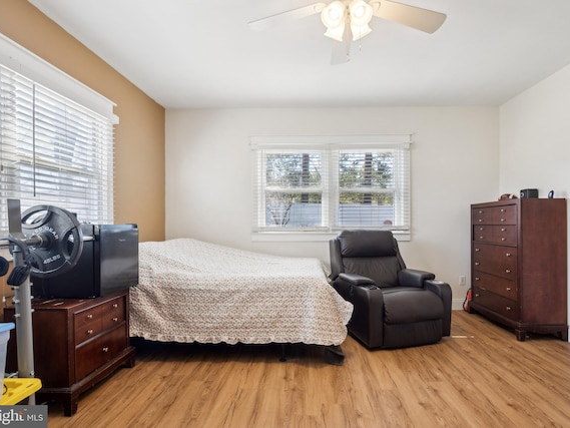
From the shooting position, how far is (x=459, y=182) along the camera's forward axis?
13.6 feet

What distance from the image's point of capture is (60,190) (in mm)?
2609

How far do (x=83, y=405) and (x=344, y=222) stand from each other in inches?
121

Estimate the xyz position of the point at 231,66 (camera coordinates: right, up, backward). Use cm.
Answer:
(-48, 134, -312)

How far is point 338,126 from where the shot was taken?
4211 mm

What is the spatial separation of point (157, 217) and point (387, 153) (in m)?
2.90

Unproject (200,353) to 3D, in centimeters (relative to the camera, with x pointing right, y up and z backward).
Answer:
(-70, -117, -289)

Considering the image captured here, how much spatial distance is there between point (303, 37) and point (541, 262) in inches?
114

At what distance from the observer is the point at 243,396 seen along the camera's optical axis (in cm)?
217

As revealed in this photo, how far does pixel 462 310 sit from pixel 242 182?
3110 millimetres

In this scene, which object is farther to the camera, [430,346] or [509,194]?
[509,194]

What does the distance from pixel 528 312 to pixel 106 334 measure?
3.48 m

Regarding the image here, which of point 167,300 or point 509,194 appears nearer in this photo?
point 167,300

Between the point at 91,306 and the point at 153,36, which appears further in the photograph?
the point at 153,36

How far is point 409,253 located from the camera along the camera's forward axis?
415cm

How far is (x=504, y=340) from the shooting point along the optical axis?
3053 mm

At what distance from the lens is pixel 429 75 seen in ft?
10.7

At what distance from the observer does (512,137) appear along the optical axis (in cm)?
387

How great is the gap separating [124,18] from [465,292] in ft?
14.5

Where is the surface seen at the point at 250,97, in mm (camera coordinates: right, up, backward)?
(-384, 1324, -3900)

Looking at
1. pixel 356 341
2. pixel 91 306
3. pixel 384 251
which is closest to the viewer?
pixel 91 306

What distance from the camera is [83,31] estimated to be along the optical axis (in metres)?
2.58

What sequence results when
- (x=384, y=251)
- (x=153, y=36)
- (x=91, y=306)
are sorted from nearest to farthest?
(x=91, y=306) → (x=153, y=36) → (x=384, y=251)
